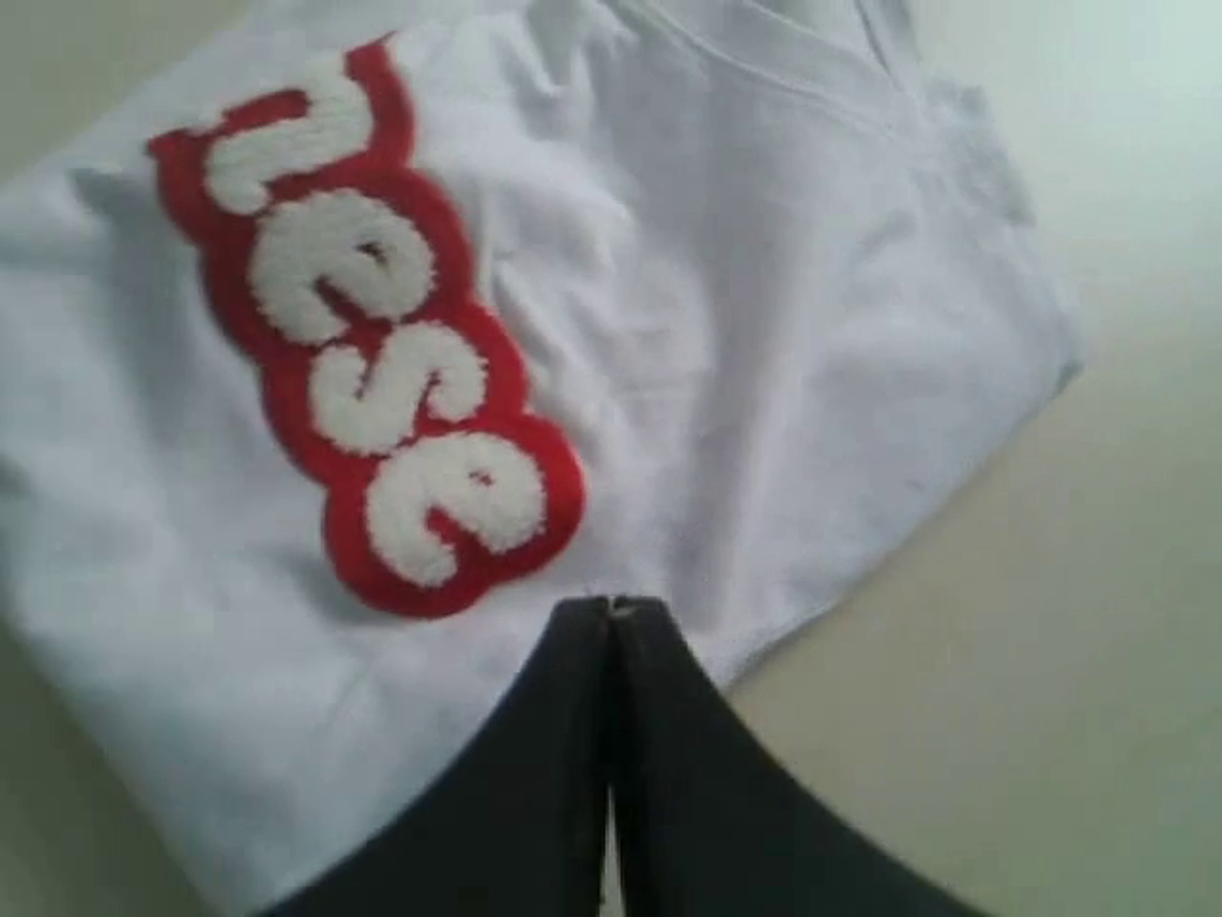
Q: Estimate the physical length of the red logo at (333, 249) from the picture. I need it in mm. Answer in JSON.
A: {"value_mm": 140}
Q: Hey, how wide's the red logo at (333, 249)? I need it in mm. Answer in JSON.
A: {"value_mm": 61}
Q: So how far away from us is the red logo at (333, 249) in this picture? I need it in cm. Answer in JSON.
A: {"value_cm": 24.2}
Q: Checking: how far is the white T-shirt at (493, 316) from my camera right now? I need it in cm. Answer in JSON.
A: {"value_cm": 25.6}
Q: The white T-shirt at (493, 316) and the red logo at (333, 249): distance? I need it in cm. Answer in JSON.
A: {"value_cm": 4.5}
